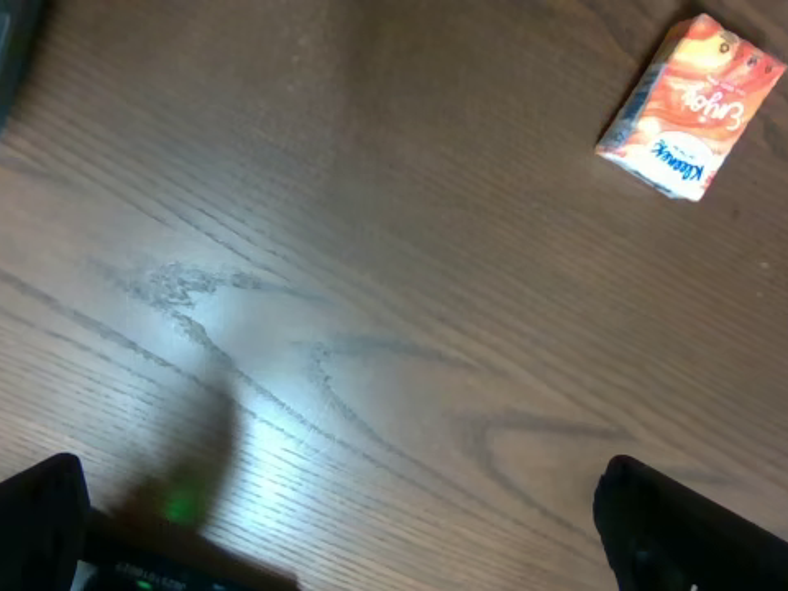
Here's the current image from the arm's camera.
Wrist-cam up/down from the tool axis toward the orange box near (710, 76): Up
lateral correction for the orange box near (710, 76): 7.0 in to the right
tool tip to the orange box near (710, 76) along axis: 8.0 in
